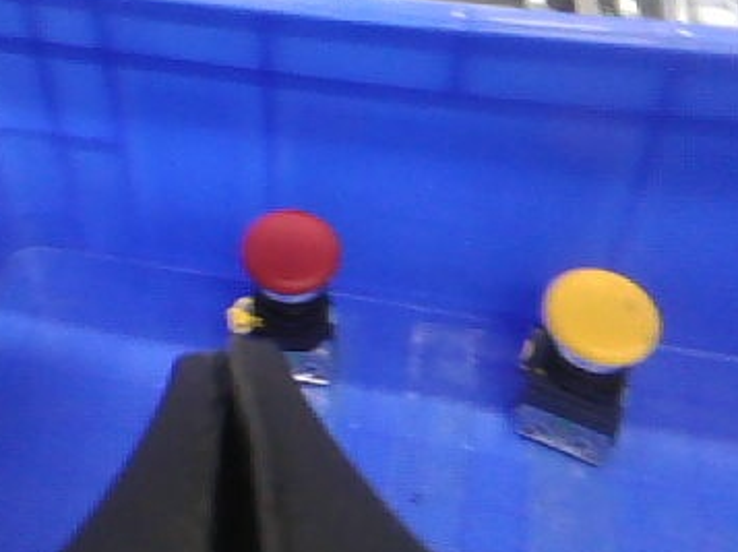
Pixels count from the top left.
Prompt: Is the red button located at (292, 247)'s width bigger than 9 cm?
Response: no

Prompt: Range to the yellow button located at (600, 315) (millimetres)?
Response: 345 mm

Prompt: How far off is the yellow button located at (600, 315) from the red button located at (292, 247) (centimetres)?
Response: 10.8 cm

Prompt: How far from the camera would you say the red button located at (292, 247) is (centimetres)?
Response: 37.4 cm

